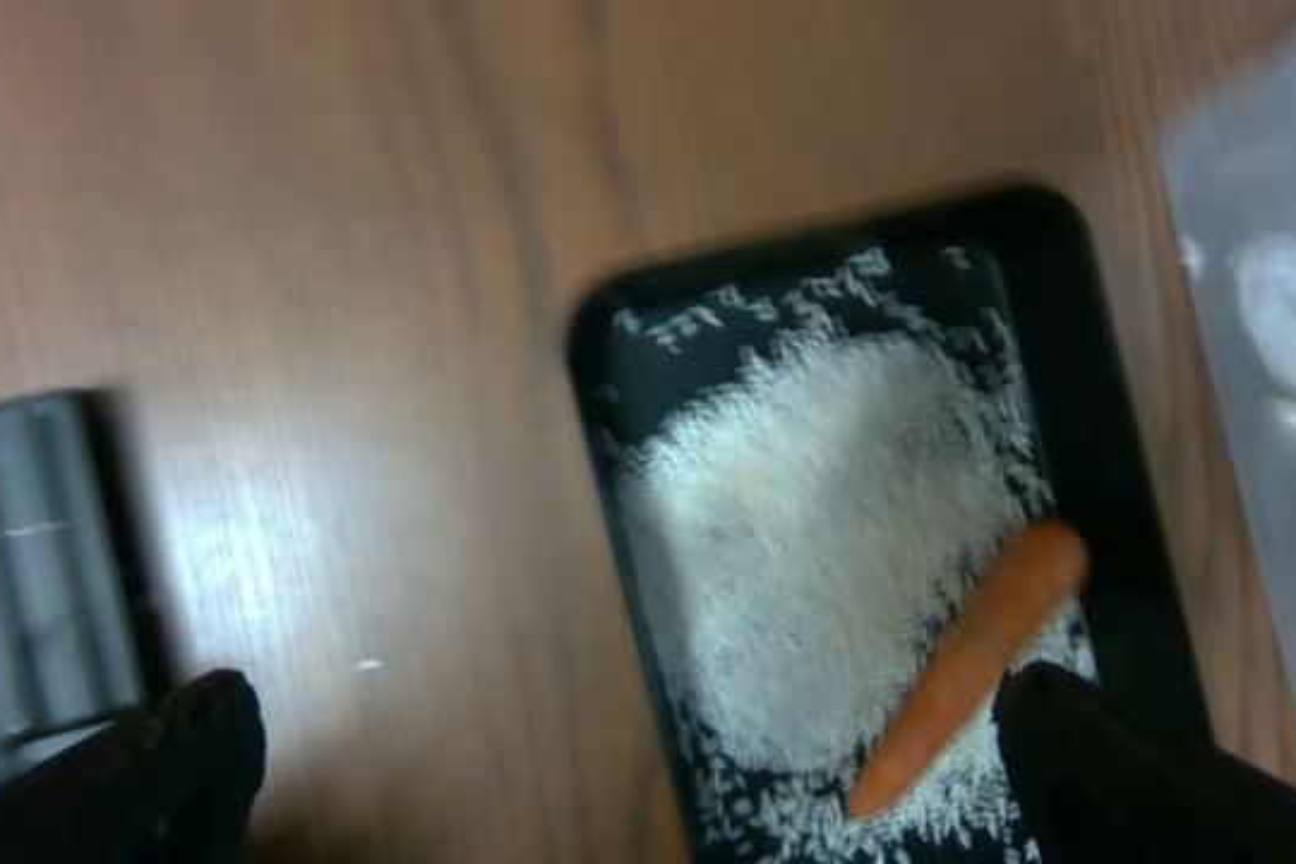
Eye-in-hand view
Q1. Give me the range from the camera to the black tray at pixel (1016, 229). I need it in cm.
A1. Around 28.7cm.

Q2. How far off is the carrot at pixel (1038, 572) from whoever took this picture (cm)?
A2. Around 27.7cm.

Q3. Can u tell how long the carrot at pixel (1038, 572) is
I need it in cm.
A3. Around 12.6cm.

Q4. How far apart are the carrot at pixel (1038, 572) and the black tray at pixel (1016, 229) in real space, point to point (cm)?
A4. Around 12.6cm.

